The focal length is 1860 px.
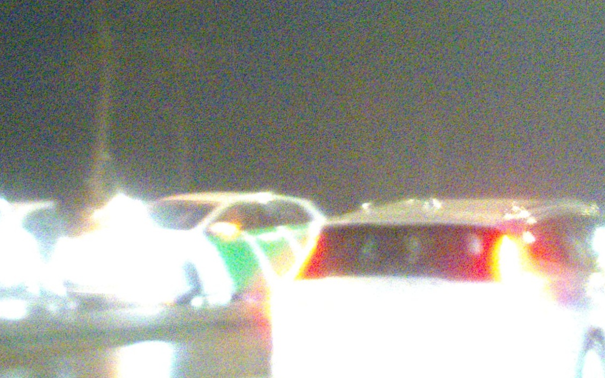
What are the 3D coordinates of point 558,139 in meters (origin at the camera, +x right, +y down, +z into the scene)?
(10.47, -2.03, 76.05)

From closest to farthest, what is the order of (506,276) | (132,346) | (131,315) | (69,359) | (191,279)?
(506,276), (69,359), (132,346), (131,315), (191,279)

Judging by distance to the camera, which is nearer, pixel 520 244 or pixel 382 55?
pixel 520 244

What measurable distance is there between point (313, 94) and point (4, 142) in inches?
519

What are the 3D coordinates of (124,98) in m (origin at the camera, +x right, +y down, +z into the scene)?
(-3.87, -1.95, 40.64)

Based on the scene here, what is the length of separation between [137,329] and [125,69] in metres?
22.7

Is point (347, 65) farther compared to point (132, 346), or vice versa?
point (347, 65)

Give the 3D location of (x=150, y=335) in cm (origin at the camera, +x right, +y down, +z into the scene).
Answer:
(-148, 143, 1823)

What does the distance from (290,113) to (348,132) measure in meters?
6.34

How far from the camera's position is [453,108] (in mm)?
59820

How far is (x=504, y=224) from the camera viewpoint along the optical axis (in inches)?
400

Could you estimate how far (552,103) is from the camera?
7745 cm

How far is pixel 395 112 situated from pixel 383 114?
21.2 inches

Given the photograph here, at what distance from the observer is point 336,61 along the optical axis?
59.3m

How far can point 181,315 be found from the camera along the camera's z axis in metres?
19.3

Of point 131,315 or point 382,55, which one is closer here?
point 131,315

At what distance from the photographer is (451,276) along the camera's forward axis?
9.85 meters

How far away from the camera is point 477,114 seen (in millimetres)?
60244

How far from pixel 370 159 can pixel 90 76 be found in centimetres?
1982

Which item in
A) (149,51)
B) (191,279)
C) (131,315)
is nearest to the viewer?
(131,315)

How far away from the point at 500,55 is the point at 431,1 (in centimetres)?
283

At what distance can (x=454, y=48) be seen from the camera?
59102mm

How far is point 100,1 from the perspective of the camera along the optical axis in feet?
128
